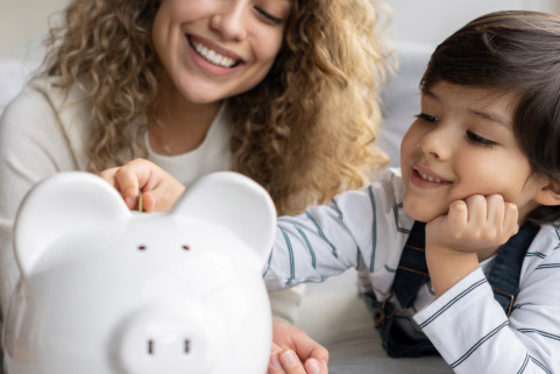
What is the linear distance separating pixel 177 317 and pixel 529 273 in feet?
1.84

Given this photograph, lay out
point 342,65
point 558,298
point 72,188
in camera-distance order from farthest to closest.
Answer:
point 342,65
point 558,298
point 72,188

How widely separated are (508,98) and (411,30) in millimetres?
2753

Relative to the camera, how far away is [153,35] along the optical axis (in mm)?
1372

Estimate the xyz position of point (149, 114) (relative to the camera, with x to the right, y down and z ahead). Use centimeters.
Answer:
(-24, -13, 144)

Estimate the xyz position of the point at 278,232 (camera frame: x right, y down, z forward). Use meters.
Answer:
(0.00, 0.06, 1.07)

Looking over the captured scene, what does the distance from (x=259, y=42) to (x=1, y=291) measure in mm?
561

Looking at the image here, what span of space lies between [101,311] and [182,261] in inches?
2.8

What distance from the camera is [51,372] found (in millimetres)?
625

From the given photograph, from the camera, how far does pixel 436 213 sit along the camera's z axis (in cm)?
95

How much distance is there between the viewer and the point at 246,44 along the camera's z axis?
1.27 metres

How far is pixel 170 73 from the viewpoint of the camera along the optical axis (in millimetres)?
1333

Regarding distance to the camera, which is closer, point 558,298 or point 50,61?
point 558,298

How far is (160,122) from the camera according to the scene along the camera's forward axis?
4.79 ft

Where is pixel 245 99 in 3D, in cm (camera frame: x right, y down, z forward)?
(-7, -17, 150)

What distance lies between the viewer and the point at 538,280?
981 mm

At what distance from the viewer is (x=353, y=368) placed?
1.03 metres

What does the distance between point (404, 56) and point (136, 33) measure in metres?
0.73

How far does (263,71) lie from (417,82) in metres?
0.59

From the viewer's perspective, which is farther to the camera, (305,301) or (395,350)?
(305,301)

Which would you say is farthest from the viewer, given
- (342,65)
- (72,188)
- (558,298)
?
(342,65)

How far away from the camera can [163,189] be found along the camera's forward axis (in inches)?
36.1
